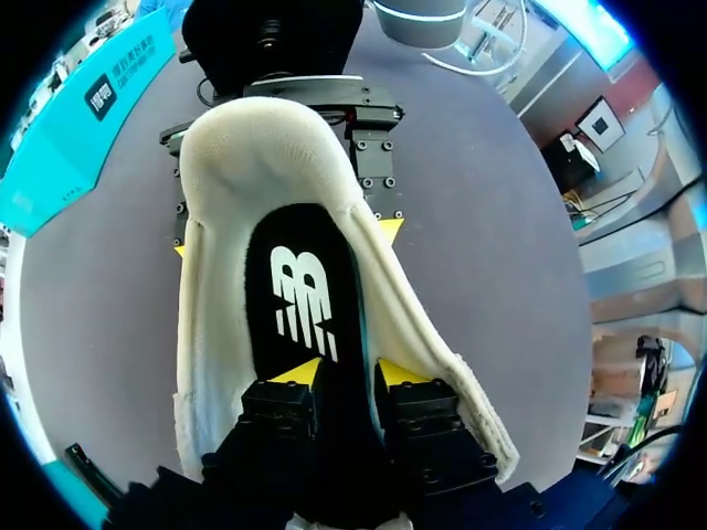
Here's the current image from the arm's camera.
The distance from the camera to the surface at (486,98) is 267 mm.
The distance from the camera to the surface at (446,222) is 184 mm.
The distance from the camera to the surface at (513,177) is 221 mm.
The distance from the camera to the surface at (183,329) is 71 mm.
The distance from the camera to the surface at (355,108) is 94 mm.
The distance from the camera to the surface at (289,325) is 112 mm.
